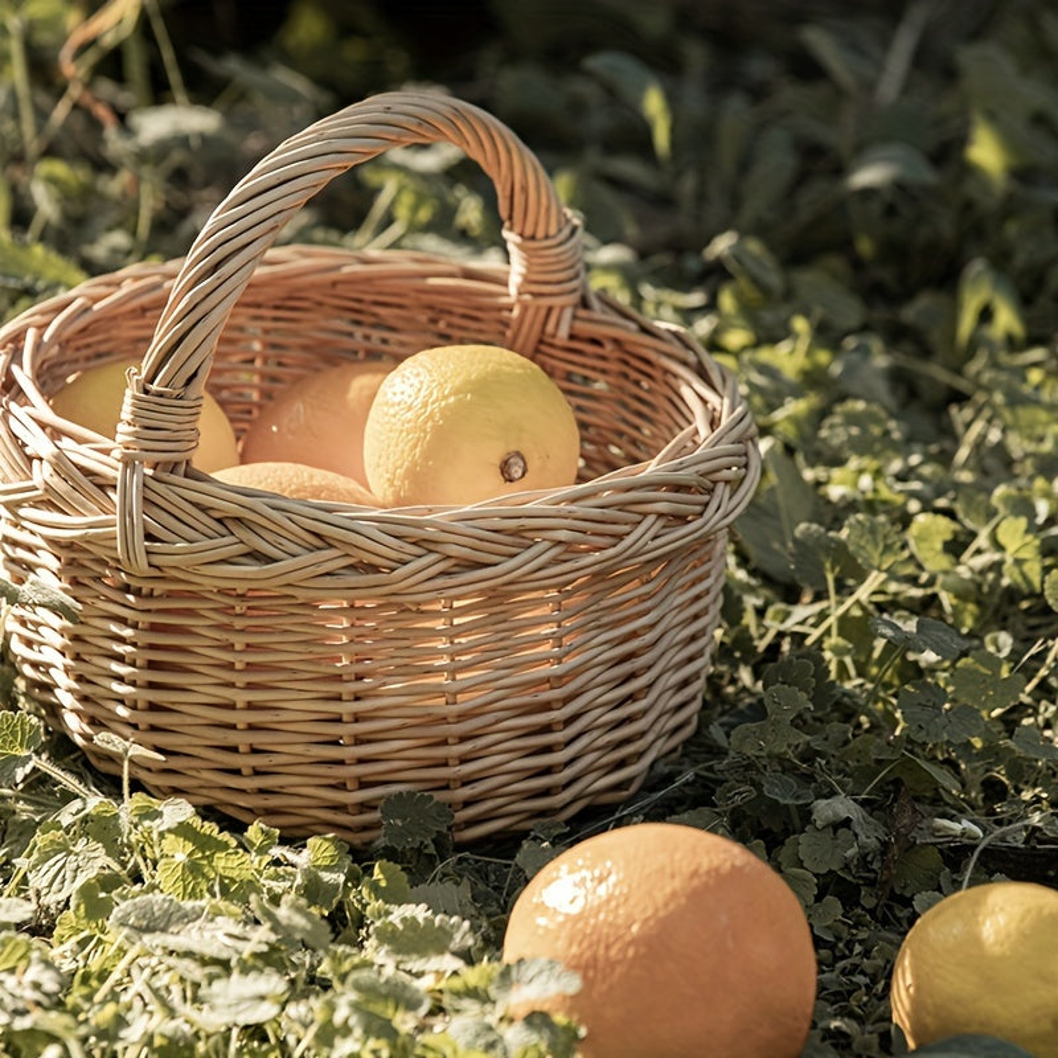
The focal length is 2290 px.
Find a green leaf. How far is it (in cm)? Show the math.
Location: (636, 93)
Endpoints: (603, 52), (671, 154)
Apparent size = √((671 − 603)² + (154 − 52)²) = 123 px
Physical size ≈ 6.8 cm
Distance from the camera = focal length × physical size / apparent size = 2290 × 6.8 / 123 = 126.6 cm
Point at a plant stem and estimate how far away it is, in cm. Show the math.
Location: (848, 605)
Endpoints: (804, 644), (882, 573)
Apparent size = √((882 − 804)² + (644 − 573)²) = 105 px
Physical size ≈ 4.1 cm
Distance from the camera = focal length × physical size / apparent size = 2290 × 4.1 / 105 = 89.4 cm
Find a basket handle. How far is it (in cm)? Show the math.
Location: (283, 199)
Endpoints: (128, 381), (533, 159)
Apparent size = √((533 − 128)² + (381 − 159)²) = 462 px
Physical size ≈ 15.3 cm
Distance from the camera = focal length × physical size / apparent size = 2290 × 15.3 / 462 = 75.8 cm
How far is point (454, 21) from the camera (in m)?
1.598
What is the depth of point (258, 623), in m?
0.750
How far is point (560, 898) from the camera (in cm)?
69.7
